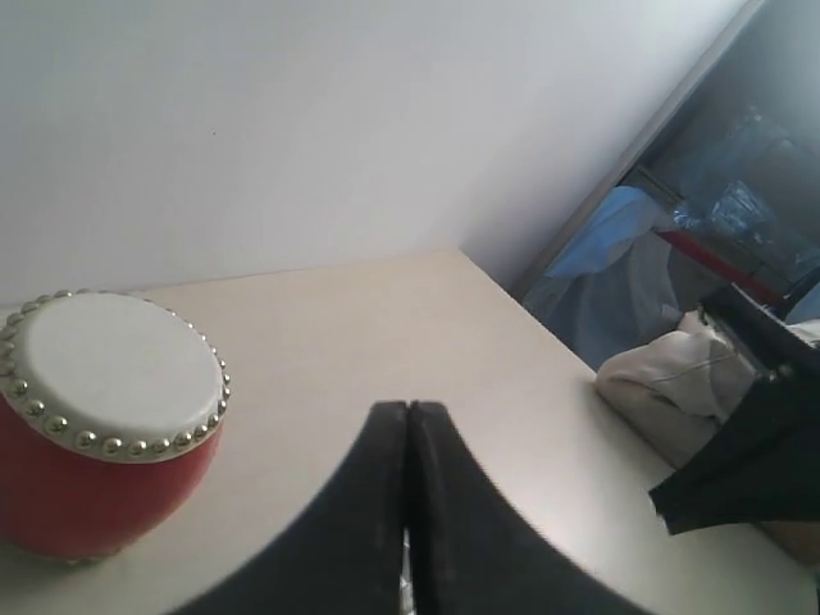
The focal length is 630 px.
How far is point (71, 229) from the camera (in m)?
0.472
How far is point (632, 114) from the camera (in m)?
1.339
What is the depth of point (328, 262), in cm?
80.4
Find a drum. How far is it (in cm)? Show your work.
Position in the image: (115, 397)
Opposite edges: (114, 294), (114, 551)
Size in pixels = 551 - 294 = 257 px
Physical size ≈ 14.6 cm
Distance = focal length * physical size / size in pixels = 630 * 14.6 / 257 = 35.8 cm
